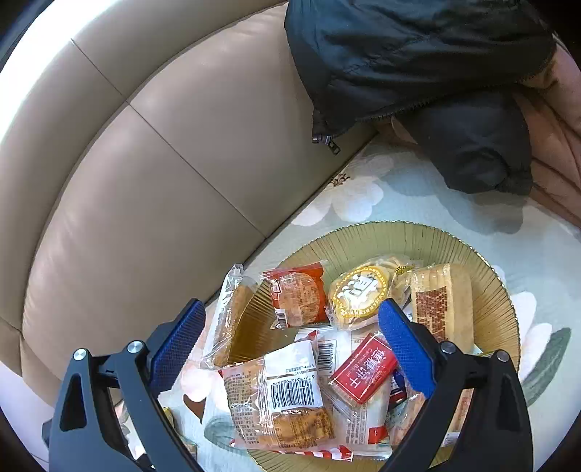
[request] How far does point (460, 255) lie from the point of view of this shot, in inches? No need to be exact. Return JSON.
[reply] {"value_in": 6}
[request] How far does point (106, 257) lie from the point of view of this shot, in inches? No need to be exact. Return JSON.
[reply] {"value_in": 9}
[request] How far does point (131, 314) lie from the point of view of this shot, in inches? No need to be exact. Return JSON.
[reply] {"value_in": 11}
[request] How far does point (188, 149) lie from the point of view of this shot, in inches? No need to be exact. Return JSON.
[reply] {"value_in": 10}
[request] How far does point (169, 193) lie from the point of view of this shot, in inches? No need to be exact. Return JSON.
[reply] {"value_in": 10}
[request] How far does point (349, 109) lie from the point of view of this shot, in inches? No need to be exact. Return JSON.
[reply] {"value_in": 9}
